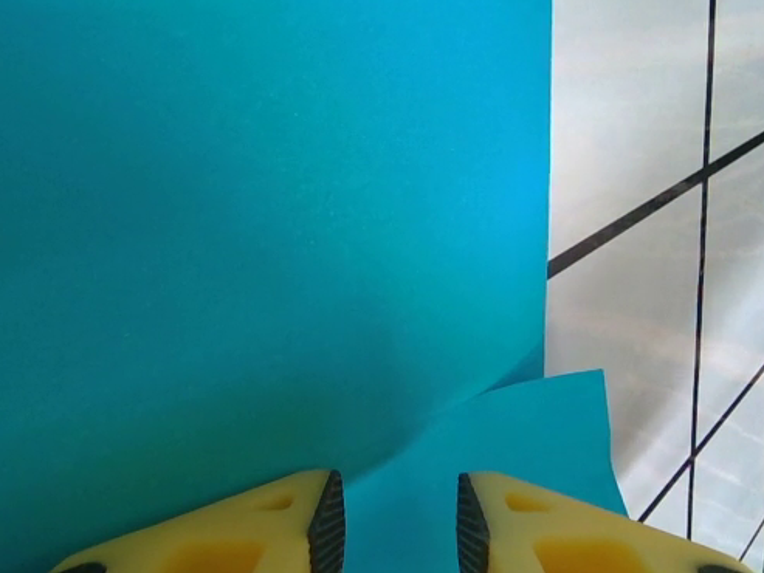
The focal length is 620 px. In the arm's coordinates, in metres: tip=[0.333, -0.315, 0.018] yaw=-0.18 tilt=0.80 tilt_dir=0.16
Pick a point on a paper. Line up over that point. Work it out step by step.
Paper: pixel (209, 211)
Spot straight below the gripper: (363, 478)
Offset right in the image ≈ -0.024 m
Offset up in the image ≈ 0.046 m
Image right, in the arm's axes = (cos(yaw), sin(yaw)) = (cos(-0.18), sin(-0.18)) = (0.984, -0.179)
Image up, in the arm's axes = (-sin(yaw), cos(yaw)) = (0.179, 0.984)
Move = offset right × image right + offset up × image up = -0.024 × (0.984, -0.179) + 0.046 × (0.179, 0.984) = (-0.015, 0.050) m
Target = tip + move = (0.333, -0.315) + (-0.015, 0.050) = (0.318, -0.265) m
Length of the move = √((-0.015)² + 0.050²) = 0.052 m
Lined up before the move (within 0.02 m)? 0.052 ≥ 0.02, so no
